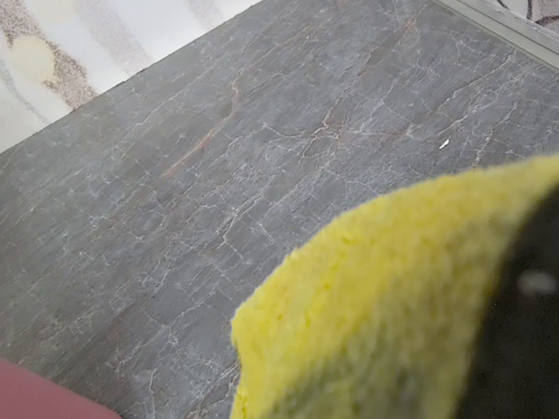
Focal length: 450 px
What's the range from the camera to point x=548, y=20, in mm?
359 mm
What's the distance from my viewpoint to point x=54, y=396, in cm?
22.5 cm
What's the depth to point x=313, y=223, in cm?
29.2 cm
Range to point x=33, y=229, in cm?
40.6 cm
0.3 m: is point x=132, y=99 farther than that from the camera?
Yes
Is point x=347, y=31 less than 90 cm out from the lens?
Yes
